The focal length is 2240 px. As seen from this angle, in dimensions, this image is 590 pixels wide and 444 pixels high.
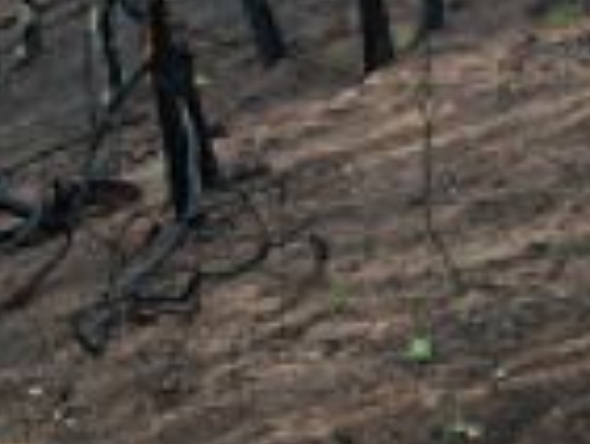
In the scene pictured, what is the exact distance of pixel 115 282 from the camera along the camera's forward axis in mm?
20985

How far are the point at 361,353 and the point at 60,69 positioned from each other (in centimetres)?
1591

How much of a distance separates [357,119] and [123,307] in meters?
5.17

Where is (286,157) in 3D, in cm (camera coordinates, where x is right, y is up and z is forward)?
(-10, 69, 2408)

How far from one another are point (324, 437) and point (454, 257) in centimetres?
320

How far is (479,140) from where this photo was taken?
22.5 metres

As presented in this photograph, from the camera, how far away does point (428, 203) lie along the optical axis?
2048 centimetres

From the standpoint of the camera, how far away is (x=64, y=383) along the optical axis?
19424mm

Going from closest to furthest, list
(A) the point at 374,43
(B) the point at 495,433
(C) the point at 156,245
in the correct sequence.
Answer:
(B) the point at 495,433
(C) the point at 156,245
(A) the point at 374,43

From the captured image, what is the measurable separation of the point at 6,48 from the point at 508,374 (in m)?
20.7

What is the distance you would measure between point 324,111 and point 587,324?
9332 mm

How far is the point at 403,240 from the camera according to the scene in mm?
20272

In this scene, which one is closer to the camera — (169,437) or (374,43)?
(169,437)

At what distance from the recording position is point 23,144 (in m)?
29.0

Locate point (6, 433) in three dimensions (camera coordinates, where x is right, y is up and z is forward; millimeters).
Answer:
(-2410, -1778, 18694)

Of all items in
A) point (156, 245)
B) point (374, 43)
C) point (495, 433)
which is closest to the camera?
point (495, 433)

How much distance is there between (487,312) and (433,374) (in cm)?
101

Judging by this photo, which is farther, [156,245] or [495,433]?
[156,245]

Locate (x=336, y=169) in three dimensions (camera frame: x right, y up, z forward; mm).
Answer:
(401, 528, 22945)

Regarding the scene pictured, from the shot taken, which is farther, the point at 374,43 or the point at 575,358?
the point at 374,43

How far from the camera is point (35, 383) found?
773 inches

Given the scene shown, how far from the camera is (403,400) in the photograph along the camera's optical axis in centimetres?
1657

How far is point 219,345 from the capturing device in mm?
19087
